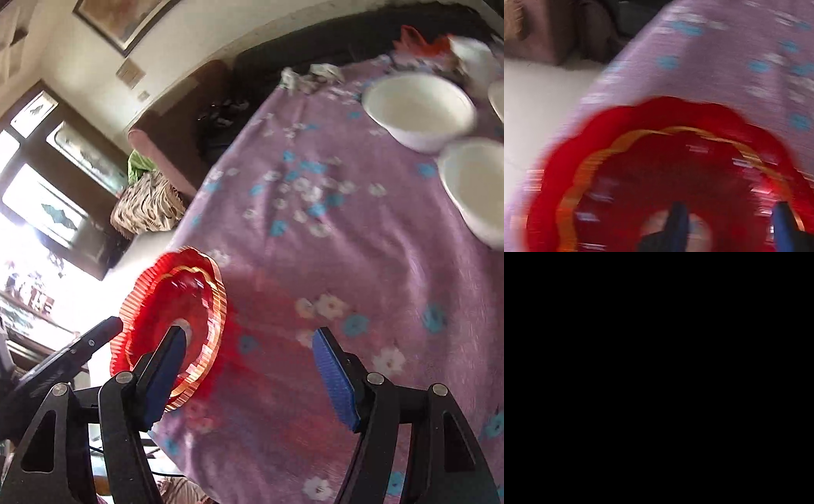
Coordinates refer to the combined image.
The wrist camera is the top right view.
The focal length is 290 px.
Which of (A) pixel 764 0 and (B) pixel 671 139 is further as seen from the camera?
(A) pixel 764 0

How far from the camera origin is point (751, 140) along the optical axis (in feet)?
0.715

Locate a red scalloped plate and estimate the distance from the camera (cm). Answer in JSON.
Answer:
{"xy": [657, 193], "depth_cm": 21.8}

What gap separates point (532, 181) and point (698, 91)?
0.188m

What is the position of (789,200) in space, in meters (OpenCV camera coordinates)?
(0.095, 0.056, 0.193)

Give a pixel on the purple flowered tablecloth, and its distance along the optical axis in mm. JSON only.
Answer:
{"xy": [755, 81], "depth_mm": 319}

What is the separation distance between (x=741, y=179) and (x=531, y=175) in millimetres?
181

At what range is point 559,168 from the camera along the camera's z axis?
0.195 meters

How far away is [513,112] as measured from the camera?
4.272ft

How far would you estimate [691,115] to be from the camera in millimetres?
231

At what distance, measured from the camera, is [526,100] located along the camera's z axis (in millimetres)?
1347

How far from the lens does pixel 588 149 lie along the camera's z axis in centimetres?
21.0

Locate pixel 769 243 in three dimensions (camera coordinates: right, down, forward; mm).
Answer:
(80, 89, 192)

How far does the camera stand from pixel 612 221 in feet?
0.645

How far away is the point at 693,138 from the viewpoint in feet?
0.754

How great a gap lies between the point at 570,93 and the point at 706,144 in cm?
124.7

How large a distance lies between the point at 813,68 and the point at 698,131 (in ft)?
0.723

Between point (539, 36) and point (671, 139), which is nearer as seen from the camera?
point (671, 139)

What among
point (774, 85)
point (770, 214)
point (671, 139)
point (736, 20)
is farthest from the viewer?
point (736, 20)
